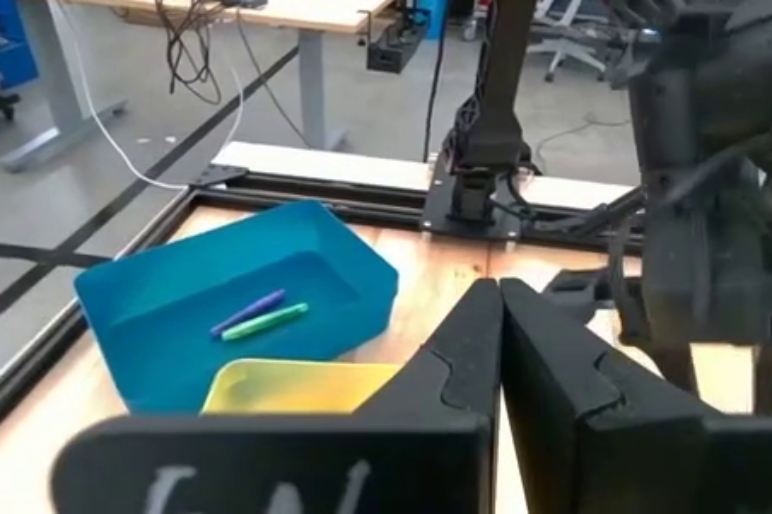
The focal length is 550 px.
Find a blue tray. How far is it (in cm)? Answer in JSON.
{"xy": [161, 294], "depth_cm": 57.4}
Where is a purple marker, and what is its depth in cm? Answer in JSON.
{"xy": [263, 306], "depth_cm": 57.8}
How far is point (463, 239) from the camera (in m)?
0.717
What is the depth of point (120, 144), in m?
2.711
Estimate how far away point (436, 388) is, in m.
0.063
